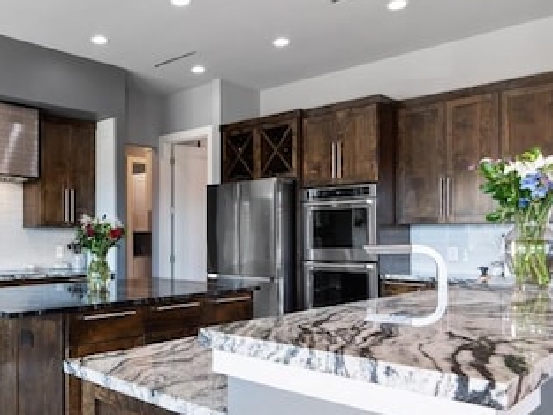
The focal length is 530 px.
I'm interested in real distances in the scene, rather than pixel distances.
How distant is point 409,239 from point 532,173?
10.5 ft

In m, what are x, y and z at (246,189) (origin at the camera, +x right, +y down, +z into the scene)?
(-0.33, -0.17, 5.35)

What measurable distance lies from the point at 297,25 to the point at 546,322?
3554 millimetres

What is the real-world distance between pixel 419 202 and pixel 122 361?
3.84 metres

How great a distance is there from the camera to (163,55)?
4.89 meters

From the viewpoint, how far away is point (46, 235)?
513cm

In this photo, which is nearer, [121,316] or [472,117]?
[121,316]

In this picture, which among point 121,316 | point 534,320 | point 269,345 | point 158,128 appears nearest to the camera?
point 269,345

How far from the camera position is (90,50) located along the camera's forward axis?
4.63 meters

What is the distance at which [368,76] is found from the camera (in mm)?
5503

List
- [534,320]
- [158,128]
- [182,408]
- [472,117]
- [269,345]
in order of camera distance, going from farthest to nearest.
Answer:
[158,128], [472,117], [534,320], [182,408], [269,345]

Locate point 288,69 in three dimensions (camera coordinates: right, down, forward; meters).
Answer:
(0.08, -1.40, 5.53)

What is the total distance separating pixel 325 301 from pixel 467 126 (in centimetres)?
188

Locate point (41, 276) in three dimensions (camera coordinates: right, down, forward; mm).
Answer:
(-2081, 613, 4368)

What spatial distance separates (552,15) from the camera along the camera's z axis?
15.0ft

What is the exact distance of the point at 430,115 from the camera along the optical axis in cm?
487

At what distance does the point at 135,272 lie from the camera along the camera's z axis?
737 cm

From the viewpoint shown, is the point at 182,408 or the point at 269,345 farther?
the point at 182,408

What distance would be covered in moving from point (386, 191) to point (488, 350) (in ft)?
13.2

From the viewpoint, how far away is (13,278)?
4.12 metres

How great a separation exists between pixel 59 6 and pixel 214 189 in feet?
8.26

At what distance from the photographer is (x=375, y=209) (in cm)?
477

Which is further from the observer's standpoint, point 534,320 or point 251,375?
point 534,320
